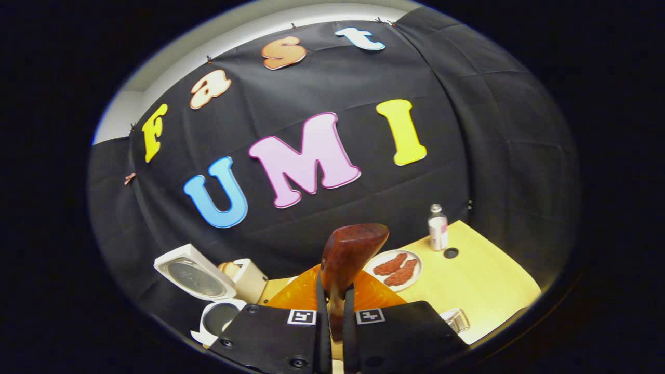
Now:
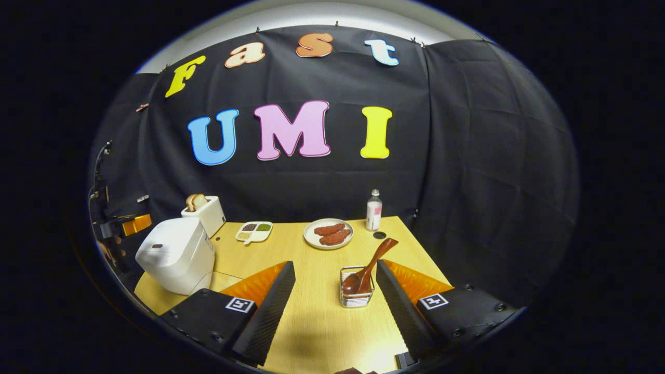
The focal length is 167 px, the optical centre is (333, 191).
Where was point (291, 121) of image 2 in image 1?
[298, 151]
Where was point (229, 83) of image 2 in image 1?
[206, 127]
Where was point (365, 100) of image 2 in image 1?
[374, 96]
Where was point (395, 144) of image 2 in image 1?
[427, 137]
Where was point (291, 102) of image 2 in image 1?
[289, 127]
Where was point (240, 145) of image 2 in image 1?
[249, 197]
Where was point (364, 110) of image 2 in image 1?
[379, 108]
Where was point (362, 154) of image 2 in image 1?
[397, 161]
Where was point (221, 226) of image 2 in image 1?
[265, 286]
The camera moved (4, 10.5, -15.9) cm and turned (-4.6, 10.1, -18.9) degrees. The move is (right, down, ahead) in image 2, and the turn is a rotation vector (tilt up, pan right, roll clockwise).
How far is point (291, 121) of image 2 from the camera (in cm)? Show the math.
In image 1: (298, 151)
Lens distortion: too large to triangulate
Depth ~ 72.2 cm
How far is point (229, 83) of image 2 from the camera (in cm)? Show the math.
In image 1: (206, 127)
Lens distortion: too large to triangulate
Depth ~ 56.9 cm
